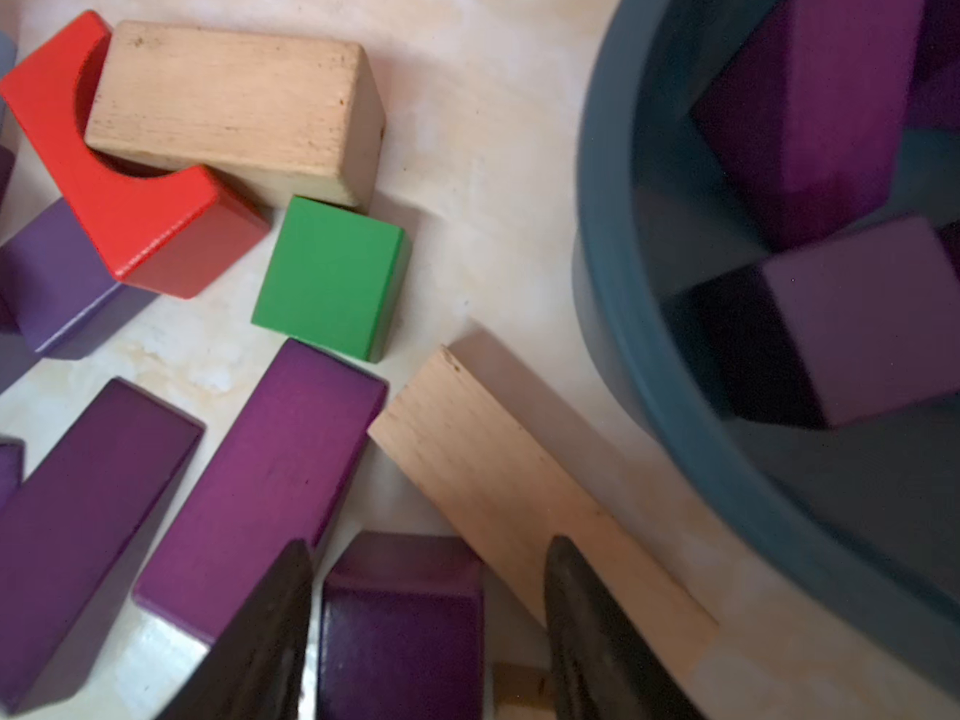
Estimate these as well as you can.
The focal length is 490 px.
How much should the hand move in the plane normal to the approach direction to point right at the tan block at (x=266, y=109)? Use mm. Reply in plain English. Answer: To line the gripper up with the tan block at (x=266, y=109) in its own frame, it should move 35 millimetres left and 73 millimetres up.
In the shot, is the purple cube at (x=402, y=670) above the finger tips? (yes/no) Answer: No.
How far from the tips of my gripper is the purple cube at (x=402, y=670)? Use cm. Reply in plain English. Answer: The purple cube at (x=402, y=670) lies roughly 1.8 centimetres from the fingertips.
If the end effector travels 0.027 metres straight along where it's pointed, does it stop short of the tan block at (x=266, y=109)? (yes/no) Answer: yes
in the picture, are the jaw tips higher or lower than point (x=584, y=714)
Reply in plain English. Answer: In the picture, the jaw tips appear higher than point (x=584, y=714).
